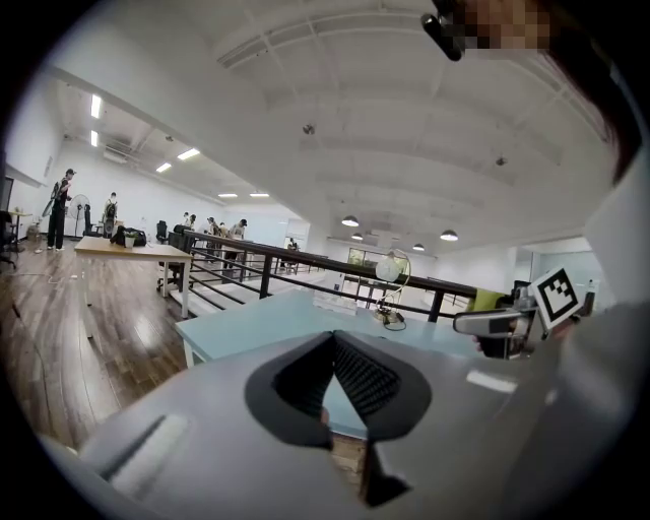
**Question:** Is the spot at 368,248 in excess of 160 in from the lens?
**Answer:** Yes

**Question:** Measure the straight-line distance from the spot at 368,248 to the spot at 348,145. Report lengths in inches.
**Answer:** My estimate is 178.5 in.

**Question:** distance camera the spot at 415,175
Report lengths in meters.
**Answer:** It's 3.075 m away.

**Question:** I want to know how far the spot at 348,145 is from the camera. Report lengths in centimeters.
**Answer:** It's roughly 281.8 cm from the lens.

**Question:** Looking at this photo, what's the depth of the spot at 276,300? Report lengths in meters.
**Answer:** I'd say 0.769 m.

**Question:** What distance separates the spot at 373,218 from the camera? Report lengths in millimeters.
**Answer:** It's roughly 5685 mm from the lens.

